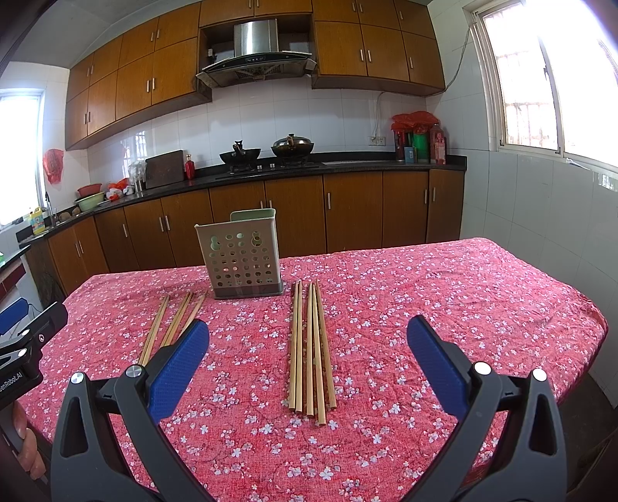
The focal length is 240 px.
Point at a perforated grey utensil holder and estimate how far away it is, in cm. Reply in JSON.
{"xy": [239, 248], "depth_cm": 37.5}
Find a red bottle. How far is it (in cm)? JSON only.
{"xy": [189, 168], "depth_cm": 179.9}
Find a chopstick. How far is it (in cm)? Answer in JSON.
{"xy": [320, 307], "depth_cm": 36.8}
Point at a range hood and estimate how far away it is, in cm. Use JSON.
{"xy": [258, 58], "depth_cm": 123.4}
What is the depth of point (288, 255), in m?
1.674
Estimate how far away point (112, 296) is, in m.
0.401
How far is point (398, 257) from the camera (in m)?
0.527
